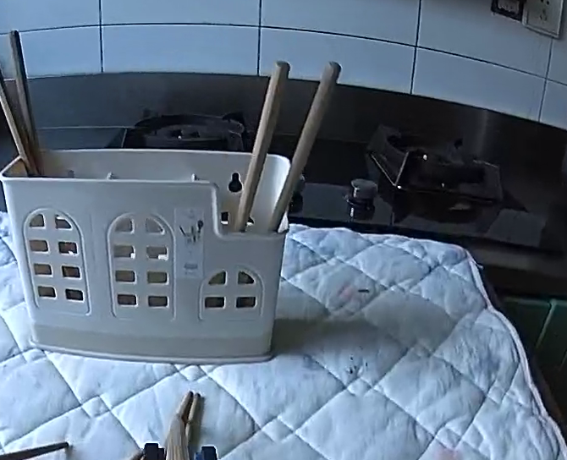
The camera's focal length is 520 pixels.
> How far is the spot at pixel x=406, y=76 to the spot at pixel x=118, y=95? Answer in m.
0.613 metres
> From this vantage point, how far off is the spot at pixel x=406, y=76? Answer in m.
1.083 metres
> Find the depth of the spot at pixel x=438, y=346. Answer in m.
0.433 metres
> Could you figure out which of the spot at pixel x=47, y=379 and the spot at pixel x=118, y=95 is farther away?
The spot at pixel x=118, y=95
